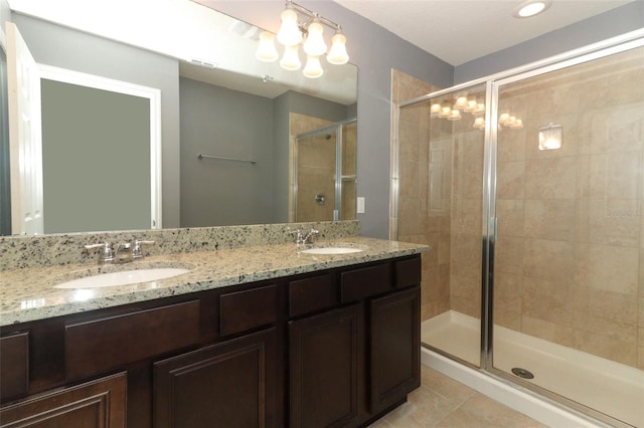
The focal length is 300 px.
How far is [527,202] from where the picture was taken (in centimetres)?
235

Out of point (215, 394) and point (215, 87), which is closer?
point (215, 394)

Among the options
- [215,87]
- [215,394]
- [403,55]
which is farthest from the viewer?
[403,55]

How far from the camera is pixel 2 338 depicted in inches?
26.0

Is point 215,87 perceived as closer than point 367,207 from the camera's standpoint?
Yes

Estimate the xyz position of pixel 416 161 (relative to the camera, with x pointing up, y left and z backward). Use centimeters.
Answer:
(45, -80, -251)

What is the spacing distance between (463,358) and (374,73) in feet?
7.06

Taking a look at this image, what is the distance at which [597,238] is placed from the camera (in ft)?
6.67

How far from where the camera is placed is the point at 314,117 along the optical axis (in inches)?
76.4

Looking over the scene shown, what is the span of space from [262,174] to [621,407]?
2.38 metres

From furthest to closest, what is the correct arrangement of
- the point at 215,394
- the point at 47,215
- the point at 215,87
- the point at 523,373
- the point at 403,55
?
the point at 403,55 → the point at 523,373 → the point at 215,87 → the point at 47,215 → the point at 215,394

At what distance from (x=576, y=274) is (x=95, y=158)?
3020mm

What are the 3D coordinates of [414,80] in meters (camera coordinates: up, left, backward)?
(1.12, -0.77, -2.49)

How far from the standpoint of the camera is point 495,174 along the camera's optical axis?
79.7 inches

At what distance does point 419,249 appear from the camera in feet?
5.36

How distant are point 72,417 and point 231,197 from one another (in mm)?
1047

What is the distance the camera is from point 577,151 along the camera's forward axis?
2102mm

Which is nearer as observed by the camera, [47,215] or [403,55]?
[47,215]

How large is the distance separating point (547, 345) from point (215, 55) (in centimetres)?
301

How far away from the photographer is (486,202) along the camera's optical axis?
80.1 inches

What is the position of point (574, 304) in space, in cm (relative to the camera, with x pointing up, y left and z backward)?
(-66, -184, -217)

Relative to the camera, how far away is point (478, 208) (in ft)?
8.39

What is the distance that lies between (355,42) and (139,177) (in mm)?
1652
